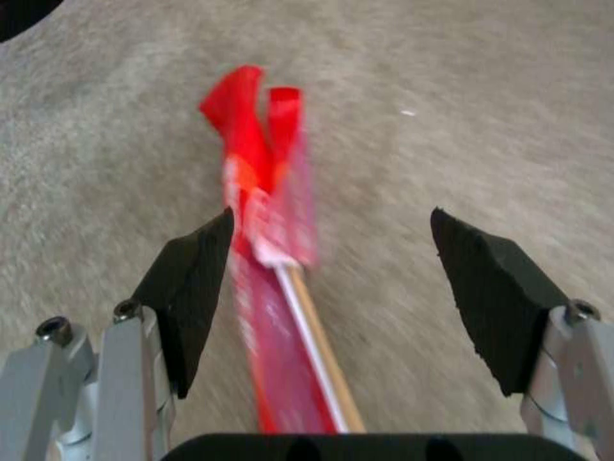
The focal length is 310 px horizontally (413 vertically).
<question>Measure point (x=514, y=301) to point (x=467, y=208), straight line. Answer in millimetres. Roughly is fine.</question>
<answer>Point (x=514, y=301) and point (x=467, y=208) are 144 mm apart.</answer>
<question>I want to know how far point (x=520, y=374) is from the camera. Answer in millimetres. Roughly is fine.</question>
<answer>The picture puts point (x=520, y=374) at a depth of 89 mm.</answer>
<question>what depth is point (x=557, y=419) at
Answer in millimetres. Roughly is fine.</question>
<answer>The distance from the camera to point (x=557, y=419) is 81 mm.</answer>
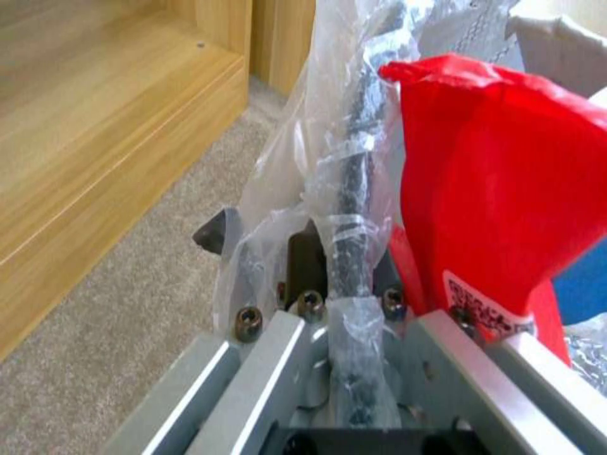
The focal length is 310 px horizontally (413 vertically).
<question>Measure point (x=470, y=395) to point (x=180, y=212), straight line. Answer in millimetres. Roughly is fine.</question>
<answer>Point (x=470, y=395) and point (x=180, y=212) are 459 mm apart.</answer>
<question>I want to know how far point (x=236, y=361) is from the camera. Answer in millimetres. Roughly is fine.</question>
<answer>The picture puts point (x=236, y=361) at a depth of 85 mm.</answer>
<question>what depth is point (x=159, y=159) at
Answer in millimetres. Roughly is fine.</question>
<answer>The distance from the camera to point (x=159, y=159) is 443 mm.</answer>
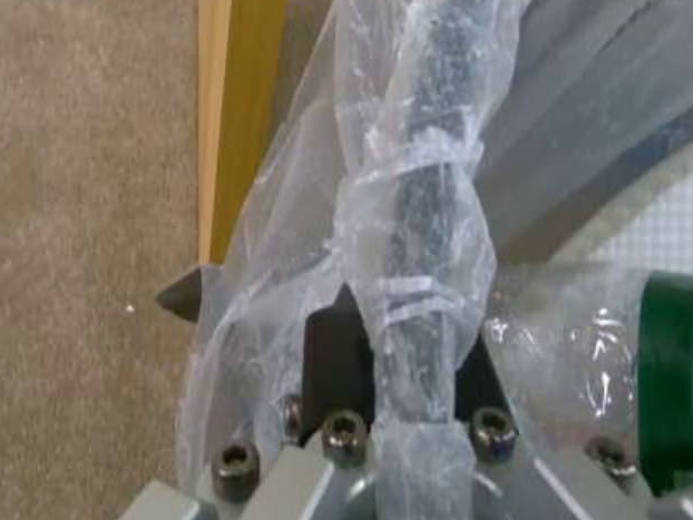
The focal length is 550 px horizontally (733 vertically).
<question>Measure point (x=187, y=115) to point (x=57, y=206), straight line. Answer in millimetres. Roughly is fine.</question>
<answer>Point (x=187, y=115) and point (x=57, y=206) are 139 mm apart.</answer>
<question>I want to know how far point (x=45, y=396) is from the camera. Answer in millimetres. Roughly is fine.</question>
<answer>The picture puts point (x=45, y=396) at a depth of 376 mm.</answer>
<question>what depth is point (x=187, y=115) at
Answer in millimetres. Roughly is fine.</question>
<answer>The distance from the camera to point (x=187, y=115) is 527 mm.</answer>
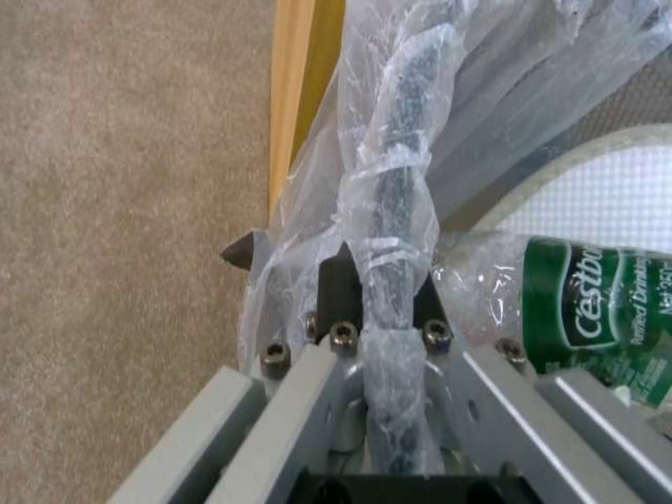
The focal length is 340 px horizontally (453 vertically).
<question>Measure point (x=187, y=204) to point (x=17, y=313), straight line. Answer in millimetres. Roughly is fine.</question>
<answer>Point (x=187, y=204) and point (x=17, y=313) are 186 mm apart.</answer>
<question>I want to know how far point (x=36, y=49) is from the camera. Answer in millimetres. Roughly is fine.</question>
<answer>The picture puts point (x=36, y=49) at a depth of 473 mm.</answer>
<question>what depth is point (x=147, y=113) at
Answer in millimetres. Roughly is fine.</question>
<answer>The distance from the camera to point (x=147, y=113) is 478 mm.</answer>
